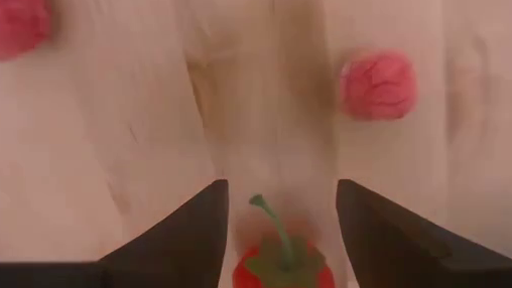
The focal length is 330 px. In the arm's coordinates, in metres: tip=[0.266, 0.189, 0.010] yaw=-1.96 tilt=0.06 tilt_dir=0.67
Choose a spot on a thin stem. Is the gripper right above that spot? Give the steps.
Thin stem: pixel (257, 201)
Going straight down, the gripper lands at: (285, 163)
Offset right in the picture ≈ -0.011 m
Offset up in the picture ≈ -0.018 m
Picture right, in the arm's axes = (cos(yaw), sin(yaw)) = (cos(-1.96), sin(-1.96)) = (-0.379, -0.925)
Picture up, in the arm's axes = (-sin(yaw), cos(yaw)) = (0.925, -0.379)
Move = offset right * picture right + offset up * picture up = -0.011 * (-0.379, -0.925) + (-0.018) * (0.925, -0.379) = (-0.012, 0.017) m
Goal = tip + move = (0.266, 0.189) + (-0.012, 0.017) = (0.254, 0.206) m
Distance to move = sqrt((-0.012)^2 + 0.017^2) = 0.021 m
Lined up (within 0.02 m)? 0.021 >= 0.02, so no
